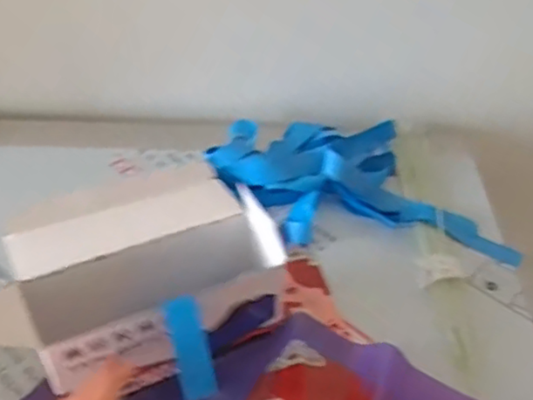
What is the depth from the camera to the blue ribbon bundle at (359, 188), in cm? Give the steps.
Opposite edges: (205, 151), (520, 262)
Physical size across the line of sight ≈ 41.5 cm
Size in the image = √((520 − 205)² + (262 − 151)²) = 334 px
Focal length ≈ 640 px
Distance from the camera = focal length × physical size / size in the image = 640 × 41.5 / 334 = 79.5 cm
